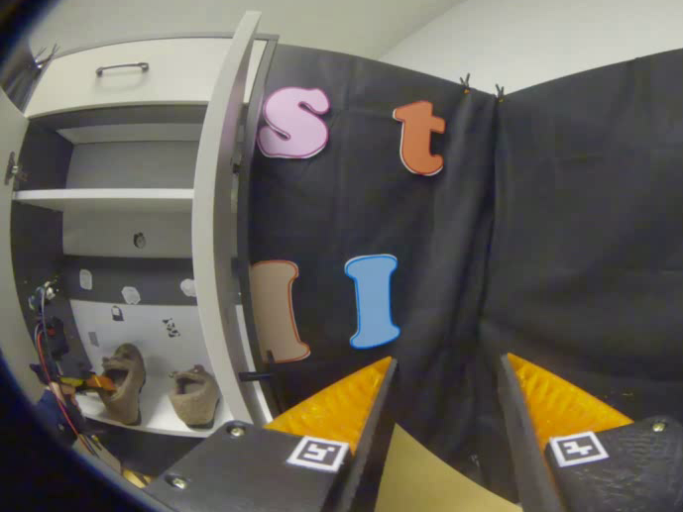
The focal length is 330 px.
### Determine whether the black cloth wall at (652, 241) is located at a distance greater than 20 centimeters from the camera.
yes

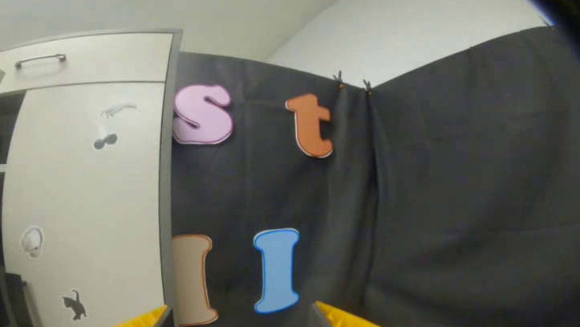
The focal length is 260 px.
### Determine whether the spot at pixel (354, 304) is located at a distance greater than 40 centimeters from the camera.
yes

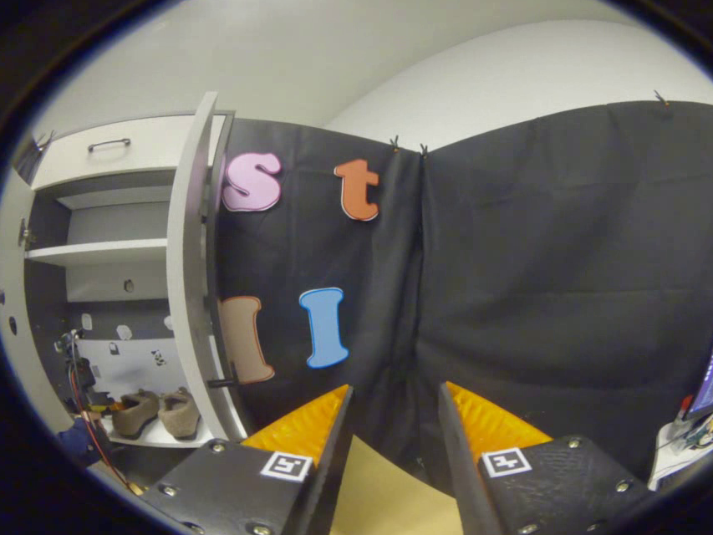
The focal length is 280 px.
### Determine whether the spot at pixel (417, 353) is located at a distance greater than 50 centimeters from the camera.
yes

